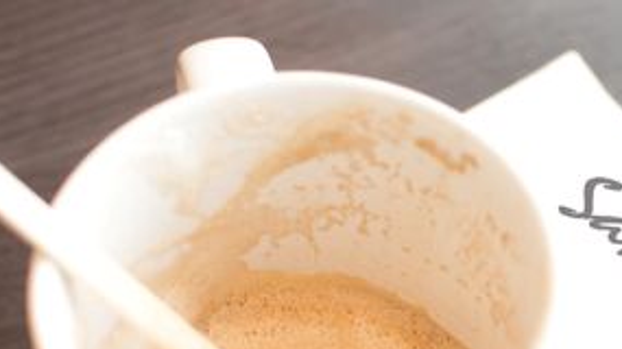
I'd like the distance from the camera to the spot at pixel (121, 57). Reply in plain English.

Estimated at 47.4 cm.

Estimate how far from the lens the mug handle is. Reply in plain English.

Close to 35.8 cm.

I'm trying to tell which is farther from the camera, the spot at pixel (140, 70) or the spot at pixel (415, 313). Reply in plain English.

The spot at pixel (140, 70), by depth.

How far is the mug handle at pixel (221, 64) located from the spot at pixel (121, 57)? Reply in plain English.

Best guess: 12.2 cm.

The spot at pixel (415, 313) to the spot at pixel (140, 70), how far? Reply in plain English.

11.5 cm

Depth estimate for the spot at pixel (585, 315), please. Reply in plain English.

The depth is 42.8 cm.

